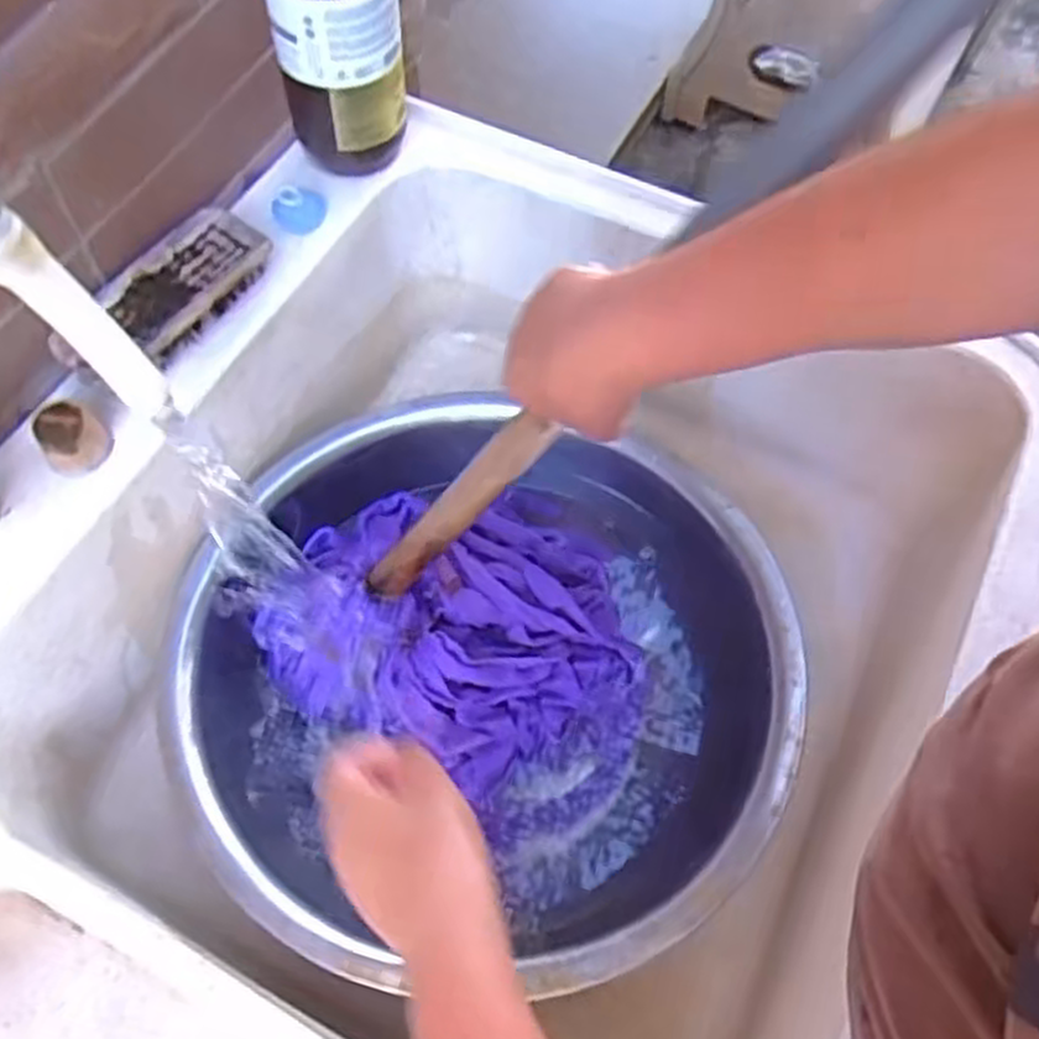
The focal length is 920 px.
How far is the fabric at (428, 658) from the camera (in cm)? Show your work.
Edges: (260, 650), (638, 650)
Actual size ≈ 27.3 cm
Size in pixels = 638 - 260 = 378 px
Depth = focal length · actual size / size in pixels = 920 · 27.3 / 378 = 66.4 cm
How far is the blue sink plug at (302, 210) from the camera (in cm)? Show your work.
Edges: (271, 209), (327, 209)
Actual size ≈ 3.9 cm
Size in pixels = 327 - 271 = 56 px
Depth = focal length · actual size / size in pixels = 920 · 3.9 / 56 = 64.1 cm
